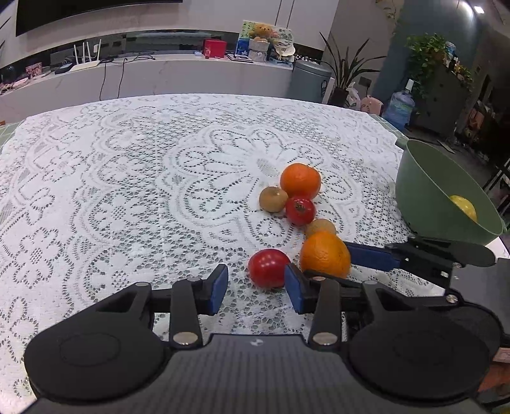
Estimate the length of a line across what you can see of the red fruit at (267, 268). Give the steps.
Actual span: about 3.0 cm
Endpoints: (262, 287), (273, 248)
Apparent span = sqrt((273 - 262)^2 + (287 - 248)^2) = 41 px
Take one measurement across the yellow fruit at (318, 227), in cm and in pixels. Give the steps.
Actual span: about 2.7 cm
Endpoints: (305, 229), (334, 225)
Apparent span = sqrt((334 - 305)^2 + (229 - 225)^2) = 29 px
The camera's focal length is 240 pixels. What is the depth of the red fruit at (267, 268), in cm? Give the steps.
Depth = focal length * actual span / apparent span = 240 * 3.0 / 41 = 17.6 cm
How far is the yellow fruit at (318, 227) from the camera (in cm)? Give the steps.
Depth = focal length * actual span / apparent span = 240 * 2.7 / 29 = 22.3 cm
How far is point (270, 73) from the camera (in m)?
1.42
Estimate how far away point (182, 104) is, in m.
0.41
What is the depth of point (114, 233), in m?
0.19
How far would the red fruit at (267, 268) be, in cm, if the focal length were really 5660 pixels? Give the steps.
Depth = focal length * actual span / apparent span = 5660 * 3.0 / 41 = 414.1 cm
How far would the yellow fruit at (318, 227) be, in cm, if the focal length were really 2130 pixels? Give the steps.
Depth = focal length * actual span / apparent span = 2130 * 2.7 / 29 = 198.3 cm
